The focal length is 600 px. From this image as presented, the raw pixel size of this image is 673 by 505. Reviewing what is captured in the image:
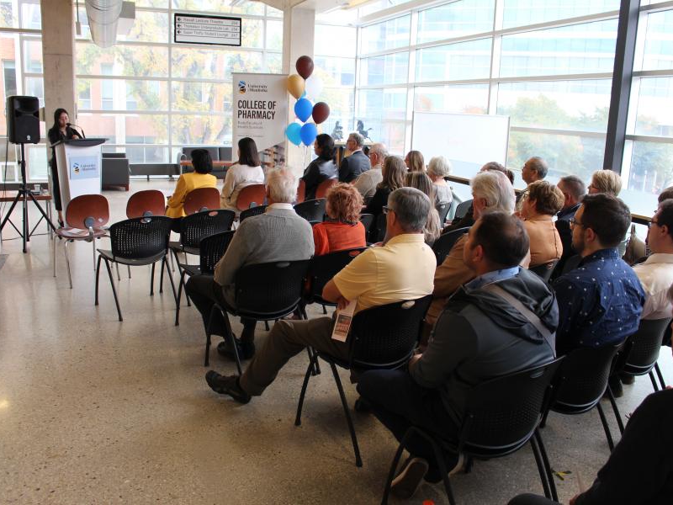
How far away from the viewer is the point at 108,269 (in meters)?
4.51

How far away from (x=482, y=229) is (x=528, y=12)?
794cm

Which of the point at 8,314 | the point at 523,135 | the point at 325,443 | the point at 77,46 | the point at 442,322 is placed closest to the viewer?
the point at 442,322

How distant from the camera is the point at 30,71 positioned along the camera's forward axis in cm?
1271

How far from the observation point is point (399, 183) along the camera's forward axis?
5186mm

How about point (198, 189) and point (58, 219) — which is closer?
point (198, 189)

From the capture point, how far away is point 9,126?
7.22 metres

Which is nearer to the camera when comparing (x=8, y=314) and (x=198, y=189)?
(x=8, y=314)

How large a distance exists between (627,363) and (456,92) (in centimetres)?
895

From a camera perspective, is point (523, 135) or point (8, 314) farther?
point (523, 135)

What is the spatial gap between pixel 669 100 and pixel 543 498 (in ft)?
20.3

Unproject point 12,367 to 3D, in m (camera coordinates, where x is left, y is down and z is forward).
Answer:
(1.98, 0.70, 3.67)

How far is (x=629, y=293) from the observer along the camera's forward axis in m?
2.49

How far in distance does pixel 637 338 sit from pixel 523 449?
77cm

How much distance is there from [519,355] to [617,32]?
6.40 metres

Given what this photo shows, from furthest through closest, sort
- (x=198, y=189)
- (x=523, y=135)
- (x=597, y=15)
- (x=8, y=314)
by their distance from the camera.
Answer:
(x=523, y=135), (x=597, y=15), (x=198, y=189), (x=8, y=314)

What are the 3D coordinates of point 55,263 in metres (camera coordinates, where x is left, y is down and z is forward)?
(2.65, 0.11, 5.66)

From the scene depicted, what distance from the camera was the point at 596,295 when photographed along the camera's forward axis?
2445mm

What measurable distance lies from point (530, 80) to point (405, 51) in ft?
15.1

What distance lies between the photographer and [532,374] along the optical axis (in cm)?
199

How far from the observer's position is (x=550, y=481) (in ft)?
7.81

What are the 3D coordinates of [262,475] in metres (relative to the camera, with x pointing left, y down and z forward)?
(0.33, 0.99, 2.65)

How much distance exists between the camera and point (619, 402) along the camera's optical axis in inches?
136
